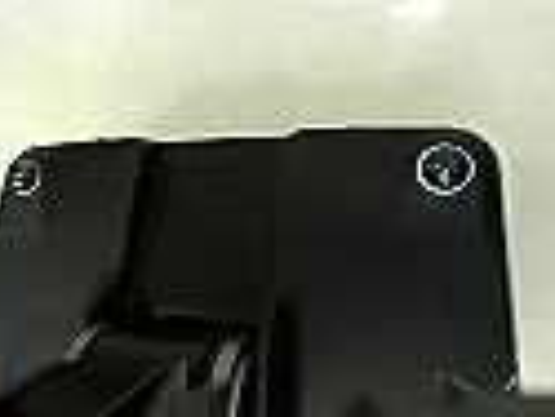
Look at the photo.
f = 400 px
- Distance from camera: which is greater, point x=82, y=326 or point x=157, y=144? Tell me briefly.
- Point x=157, y=144, by depth.
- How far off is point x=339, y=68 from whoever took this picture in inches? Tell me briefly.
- I'd say 30.4 inches.
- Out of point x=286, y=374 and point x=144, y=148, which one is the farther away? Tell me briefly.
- Point x=144, y=148, I'd say.
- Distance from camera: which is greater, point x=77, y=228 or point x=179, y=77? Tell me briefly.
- It's point x=179, y=77.
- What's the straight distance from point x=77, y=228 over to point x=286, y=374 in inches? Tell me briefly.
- Somewhere around 12.7 inches.
